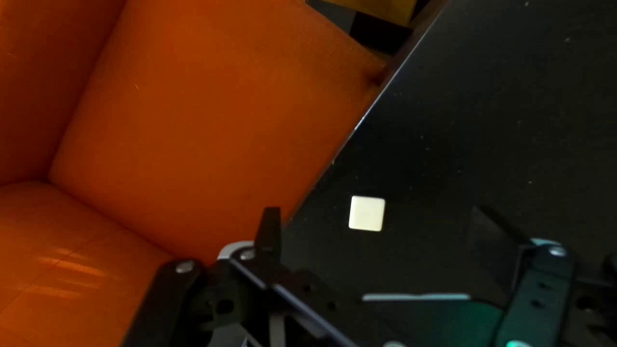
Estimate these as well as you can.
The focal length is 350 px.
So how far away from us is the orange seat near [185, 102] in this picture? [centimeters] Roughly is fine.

The depth is 64 cm.

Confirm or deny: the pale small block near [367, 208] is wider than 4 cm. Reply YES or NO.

NO

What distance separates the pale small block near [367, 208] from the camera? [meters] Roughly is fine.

The pale small block near [367, 208] sits about 0.21 m away.

